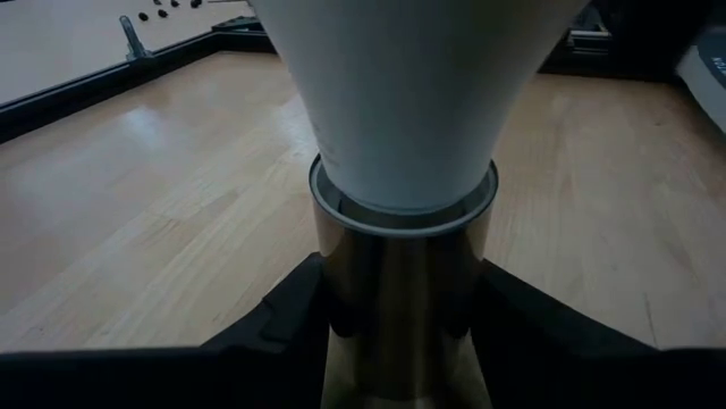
Measured point to point, the surface at (311,220) and the surface at (648,128) are 23.9 cm apart.
Taking depth into account, the surface at (574,52) and the surface at (50,248) are 41.1 cm apart.
The distance separating the surface at (259,248) and the surface at (150,242) is roughly 5.4 cm.
Depth comparison of the surface at (574,52) and the surface at (648,128): the farther is the surface at (574,52).
As far as I can tell, the surface at (311,220) is 18.2 cm from the camera.
The depth of the surface at (225,277) is 15.5 cm.
